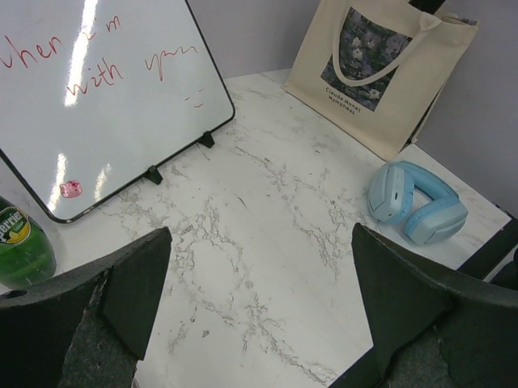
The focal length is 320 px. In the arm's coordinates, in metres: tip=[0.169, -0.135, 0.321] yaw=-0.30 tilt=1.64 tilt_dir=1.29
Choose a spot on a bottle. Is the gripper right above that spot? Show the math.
Bottle: pixel (27, 260)
Going straight down, the gripper lands: below the image
Gap right in the image ≈ -0.235 m
Gap up in the image ≈ 0.109 m
Image right, in the arm's axes = (cos(yaw), sin(yaw)) = (cos(-0.30), sin(-0.30)) = (0.955, -0.296)
Image up, in the arm's axes = (-sin(yaw), cos(yaw)) = (0.296, 0.955)
Move = gap right · image right + gap up · image up = -0.235 · (0.955, -0.296) + 0.109 · (0.296, 0.955) = (-0.192, 0.174) m
New position = tip + move = (0.169, -0.135) + (-0.192, 0.174) = (-0.023, 0.039) m
Distance to move = √((-0.192)² + 0.174²) = 0.259 m
Lined up (within 0.02 m)? 0.259 ≥ 0.02, so no
